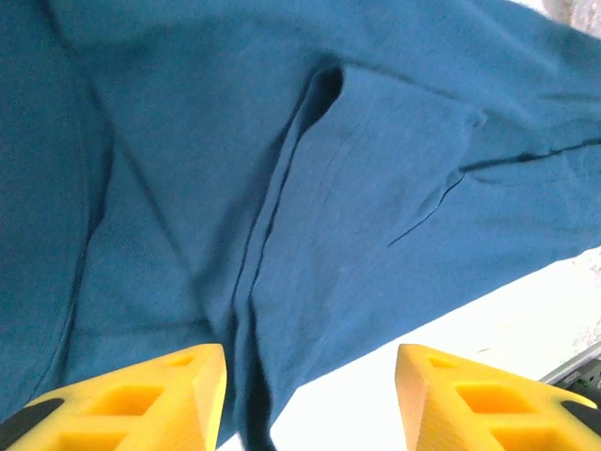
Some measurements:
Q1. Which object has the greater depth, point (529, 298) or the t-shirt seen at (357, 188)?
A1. point (529, 298)

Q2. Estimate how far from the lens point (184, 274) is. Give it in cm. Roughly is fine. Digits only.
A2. 14

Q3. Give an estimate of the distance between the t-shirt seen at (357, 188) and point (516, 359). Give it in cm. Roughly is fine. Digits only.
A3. 27

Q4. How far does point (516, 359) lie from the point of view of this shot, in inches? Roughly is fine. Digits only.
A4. 14

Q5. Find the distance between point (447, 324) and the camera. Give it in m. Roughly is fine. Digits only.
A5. 0.27

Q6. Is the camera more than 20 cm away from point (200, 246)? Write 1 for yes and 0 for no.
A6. 0

